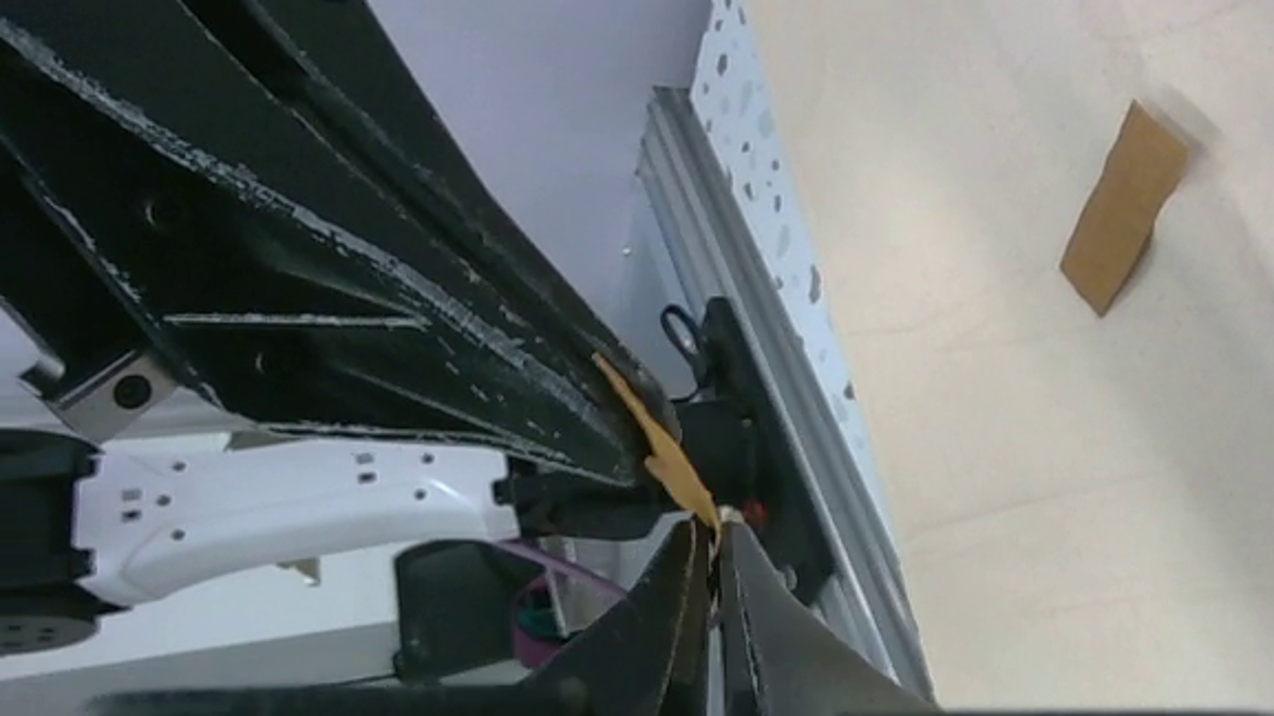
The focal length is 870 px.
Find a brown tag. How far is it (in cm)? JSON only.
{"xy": [1144, 164], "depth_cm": 23.5}
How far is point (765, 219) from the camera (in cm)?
48.5
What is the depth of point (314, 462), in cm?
41.2
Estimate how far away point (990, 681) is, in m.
0.33
